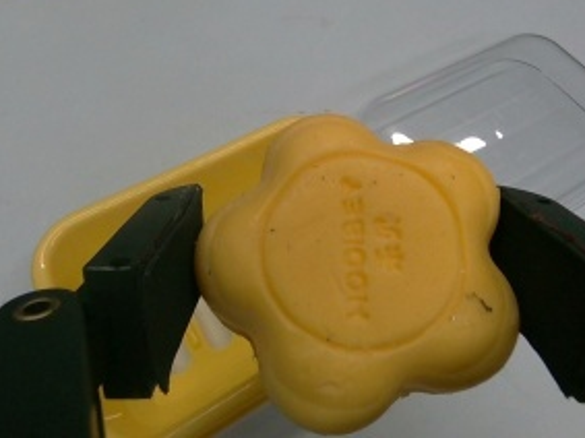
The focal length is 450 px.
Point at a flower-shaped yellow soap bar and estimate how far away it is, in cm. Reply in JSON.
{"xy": [348, 273], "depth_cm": 7.4}
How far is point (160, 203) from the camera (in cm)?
8.9
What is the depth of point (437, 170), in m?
0.08
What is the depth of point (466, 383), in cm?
7.5
